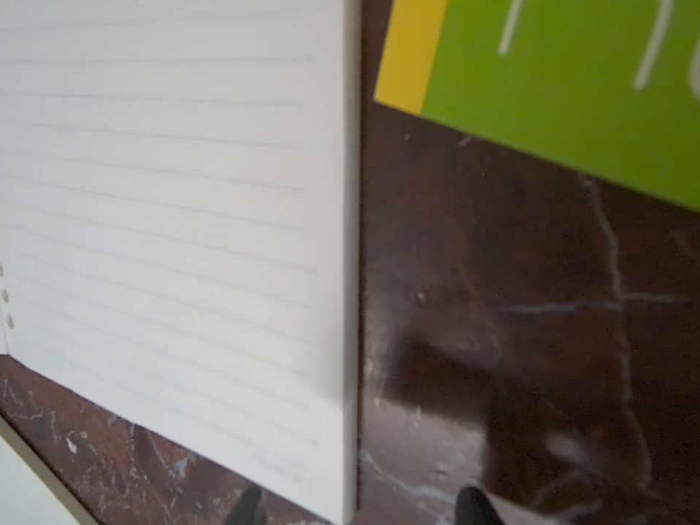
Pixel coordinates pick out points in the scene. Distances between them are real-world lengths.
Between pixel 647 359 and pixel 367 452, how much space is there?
6.4cm

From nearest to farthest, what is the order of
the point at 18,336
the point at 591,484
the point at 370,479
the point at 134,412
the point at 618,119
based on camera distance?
the point at 618,119 → the point at 591,484 → the point at 370,479 → the point at 134,412 → the point at 18,336

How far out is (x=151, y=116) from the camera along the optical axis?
11.8cm

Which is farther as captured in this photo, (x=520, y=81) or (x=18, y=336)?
(x=18, y=336)

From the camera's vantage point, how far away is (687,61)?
0.059 m

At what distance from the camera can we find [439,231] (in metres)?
0.093

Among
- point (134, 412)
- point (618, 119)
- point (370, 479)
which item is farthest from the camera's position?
point (134, 412)

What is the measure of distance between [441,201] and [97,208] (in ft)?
0.329

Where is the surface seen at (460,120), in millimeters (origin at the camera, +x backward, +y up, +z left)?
(-76, 21, -17)

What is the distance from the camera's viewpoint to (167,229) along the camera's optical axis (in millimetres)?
127

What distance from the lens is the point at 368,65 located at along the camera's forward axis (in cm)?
9.0

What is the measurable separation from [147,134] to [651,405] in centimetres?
11.8

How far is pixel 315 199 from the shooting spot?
102 mm

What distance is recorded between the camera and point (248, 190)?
110mm

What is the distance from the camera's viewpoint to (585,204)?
79 millimetres

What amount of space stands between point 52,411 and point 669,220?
0.211m

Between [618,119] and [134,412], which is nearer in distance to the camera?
[618,119]

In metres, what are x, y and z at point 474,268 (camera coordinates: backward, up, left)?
(-0.092, -0.001, -0.023)

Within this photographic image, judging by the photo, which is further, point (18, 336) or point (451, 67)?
point (18, 336)

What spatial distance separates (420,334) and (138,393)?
0.098 metres

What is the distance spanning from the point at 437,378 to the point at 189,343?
0.228ft

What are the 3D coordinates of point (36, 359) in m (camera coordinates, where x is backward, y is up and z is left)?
(-0.185, -0.032, 0.113)

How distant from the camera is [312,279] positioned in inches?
4.28
